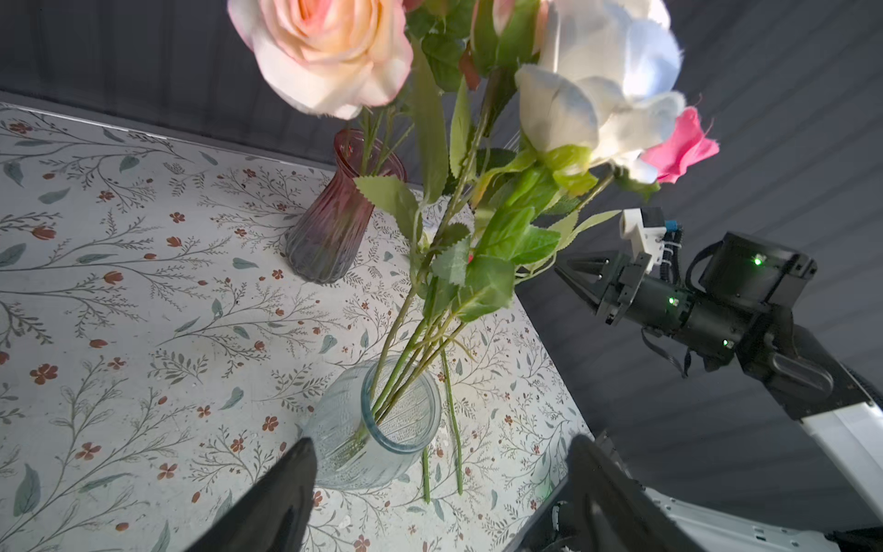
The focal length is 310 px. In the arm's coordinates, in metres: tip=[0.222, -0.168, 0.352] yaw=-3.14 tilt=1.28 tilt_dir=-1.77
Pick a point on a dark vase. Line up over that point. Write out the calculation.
Dark vase: at (323, 240)
Where the gripper would land: (238, 549)
Error right in the image ≈ -0.031 m (as if seen from straight overhead; perspective puts the point's pixel right of the landing spot)
Error up in the image ≈ 0.312 m
Image right, in the arm's axes = (cos(yaw), sin(yaw)) = (cos(-3.14), sin(-3.14)) = (-1.000, -0.002)
Image up, in the arm's axes = (-sin(yaw), cos(yaw)) = (0.002, -1.000)
Move = error right × image right + error up × image up = -0.031 × (-1.000, -0.002) + 0.312 × (0.002, -1.000) = (0.032, -0.312) m
Goal = tip + move = (0.222, -0.168) + (0.032, -0.312) = (0.254, -0.480) m
Length of the move = √(0.032² + (-0.312)²) = 0.314 m
Lined up before moving (within 0.02 m)? 0.314 ≥ 0.02, so no
